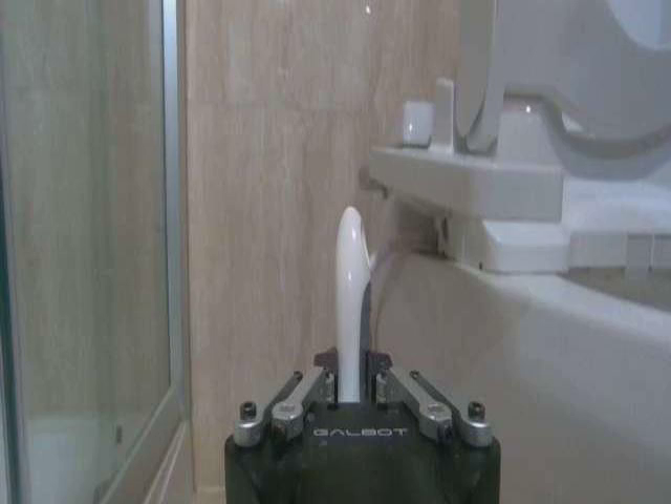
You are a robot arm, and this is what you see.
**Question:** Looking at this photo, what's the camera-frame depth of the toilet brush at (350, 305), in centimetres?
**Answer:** 17

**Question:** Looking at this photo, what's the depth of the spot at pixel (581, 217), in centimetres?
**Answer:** 37

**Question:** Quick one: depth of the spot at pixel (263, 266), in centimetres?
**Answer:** 66

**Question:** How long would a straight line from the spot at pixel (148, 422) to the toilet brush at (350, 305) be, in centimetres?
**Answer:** 57

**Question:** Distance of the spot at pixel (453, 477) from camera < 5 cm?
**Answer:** no

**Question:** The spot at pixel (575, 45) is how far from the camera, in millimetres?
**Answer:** 359

